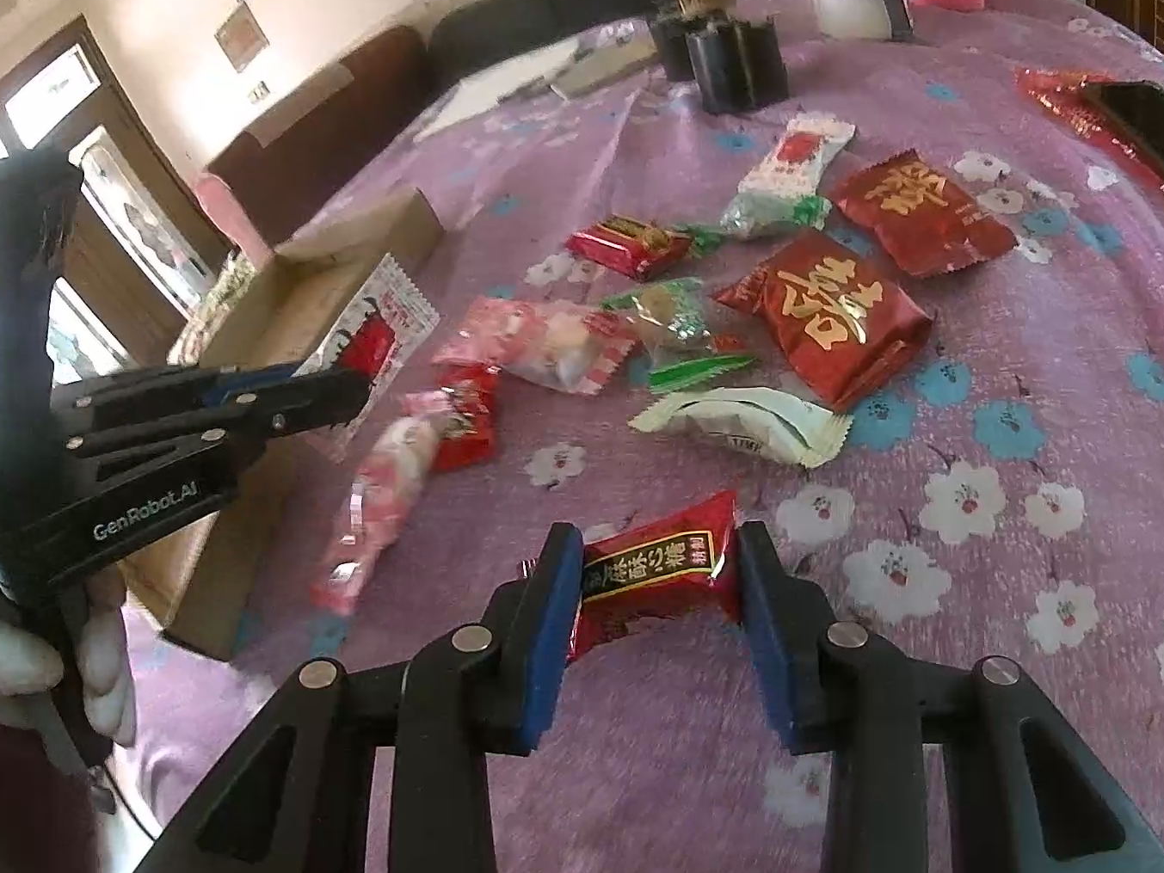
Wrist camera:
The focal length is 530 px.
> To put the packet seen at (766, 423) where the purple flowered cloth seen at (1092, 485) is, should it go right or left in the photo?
Right
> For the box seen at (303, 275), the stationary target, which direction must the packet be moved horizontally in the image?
Left
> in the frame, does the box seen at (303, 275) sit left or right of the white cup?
Left
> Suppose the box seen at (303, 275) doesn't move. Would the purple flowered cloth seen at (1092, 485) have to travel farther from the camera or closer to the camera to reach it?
Farther
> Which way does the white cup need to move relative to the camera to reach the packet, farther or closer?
Closer
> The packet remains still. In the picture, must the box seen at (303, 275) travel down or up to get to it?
Down
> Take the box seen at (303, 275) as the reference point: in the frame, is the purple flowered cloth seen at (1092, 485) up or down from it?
Down
